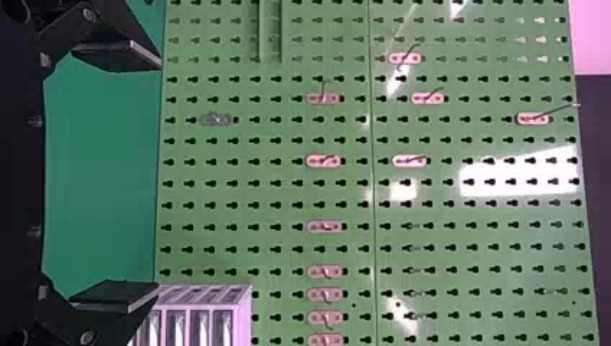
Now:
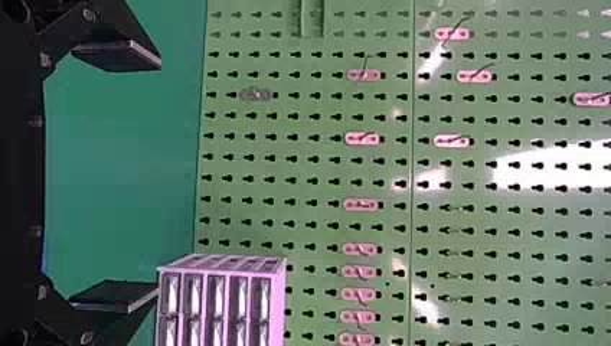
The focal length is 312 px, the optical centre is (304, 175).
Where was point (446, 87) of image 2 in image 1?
[402, 109]
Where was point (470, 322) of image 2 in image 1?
[435, 338]
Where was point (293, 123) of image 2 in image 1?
[254, 147]
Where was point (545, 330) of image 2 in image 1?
[505, 341]
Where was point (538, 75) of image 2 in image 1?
[485, 97]
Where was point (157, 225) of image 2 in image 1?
[111, 261]
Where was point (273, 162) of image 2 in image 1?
[235, 187]
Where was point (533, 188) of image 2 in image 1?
[487, 203]
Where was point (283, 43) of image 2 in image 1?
[242, 68]
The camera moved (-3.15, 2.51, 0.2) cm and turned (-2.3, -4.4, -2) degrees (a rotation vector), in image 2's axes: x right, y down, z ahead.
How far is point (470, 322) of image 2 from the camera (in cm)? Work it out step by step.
Match in image 1: (435, 338)
Lens distortion: small
Without the rotation = (435, 338) rotated by (2.3, 4.4, 2) degrees = (455, 333)
Disparity in x = 455 - 470 = -15 px
Pixels from centre = 455 - 304 = 151 px
Depth = (focal length · move right - pixels from centre · move ahead) / disparity = (312 · (-3.15) - 151 · 0.2) / (-15) = (-982.8 - 30.2) / (-15) = -1013 / (-15) = 67.5 cm
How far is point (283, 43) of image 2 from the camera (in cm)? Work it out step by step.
Match in image 1: (242, 68)
Lens distortion: small
Without the rotation = (242, 68) rotated by (2.3, 4.4, 2) degrees = (270, 53)
Disparity in x = 270 - 283 = -13 px
Pixels from centre = 270 - 304 = -34 px
Depth = (focal length · move right - pixels from centre · move ahead) / disparity = (312 · (-3.15) - (-34) · 0.2) / (-13) = (-982.8 - (-6.8)) / (-13) = -976 / (-13) = 75.1 cm
